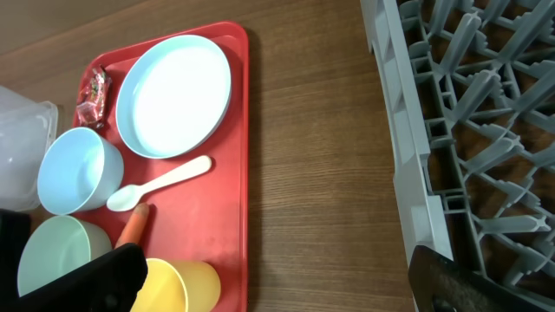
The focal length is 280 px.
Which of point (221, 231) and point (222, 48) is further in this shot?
point (222, 48)

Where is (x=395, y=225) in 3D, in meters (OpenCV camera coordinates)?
(0.121, 0.070, 0.279)

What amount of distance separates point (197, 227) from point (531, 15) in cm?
37.8

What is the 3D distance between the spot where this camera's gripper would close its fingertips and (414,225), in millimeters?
176

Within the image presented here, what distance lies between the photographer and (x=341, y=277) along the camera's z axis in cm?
28.2

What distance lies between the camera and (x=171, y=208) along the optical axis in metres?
0.361

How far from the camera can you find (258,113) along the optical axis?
1.182ft

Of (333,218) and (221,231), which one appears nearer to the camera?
(333,218)

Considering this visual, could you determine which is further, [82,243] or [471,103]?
[82,243]

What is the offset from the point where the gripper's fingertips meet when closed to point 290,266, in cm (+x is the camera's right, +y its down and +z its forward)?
(1.8, 8.4, 20.5)

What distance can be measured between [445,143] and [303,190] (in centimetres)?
14.8

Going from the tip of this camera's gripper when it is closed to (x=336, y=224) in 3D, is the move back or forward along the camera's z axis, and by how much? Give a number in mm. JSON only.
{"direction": "forward", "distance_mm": 202}

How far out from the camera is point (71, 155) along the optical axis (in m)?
0.410

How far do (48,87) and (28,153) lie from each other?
0.471ft

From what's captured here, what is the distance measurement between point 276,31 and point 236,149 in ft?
0.569

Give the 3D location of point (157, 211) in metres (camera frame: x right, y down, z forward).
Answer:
(-0.153, 0.073, 0.366)

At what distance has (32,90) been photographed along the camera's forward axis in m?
0.522

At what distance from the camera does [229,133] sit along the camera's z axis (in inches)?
14.30

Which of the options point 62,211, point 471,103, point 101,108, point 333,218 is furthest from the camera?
point 101,108

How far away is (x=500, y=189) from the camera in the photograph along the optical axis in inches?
9.78

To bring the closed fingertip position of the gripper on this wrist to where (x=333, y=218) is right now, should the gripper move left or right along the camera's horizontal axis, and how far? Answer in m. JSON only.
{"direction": "right", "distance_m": 0.063}

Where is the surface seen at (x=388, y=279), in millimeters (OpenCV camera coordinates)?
(109, 119, 268)

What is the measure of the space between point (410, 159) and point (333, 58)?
185mm

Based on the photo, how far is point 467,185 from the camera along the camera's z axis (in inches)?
10.42

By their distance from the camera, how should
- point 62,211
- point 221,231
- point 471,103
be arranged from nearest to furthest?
point 471,103 < point 221,231 < point 62,211

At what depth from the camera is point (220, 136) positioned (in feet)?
1.202

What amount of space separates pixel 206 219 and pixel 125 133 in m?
0.176
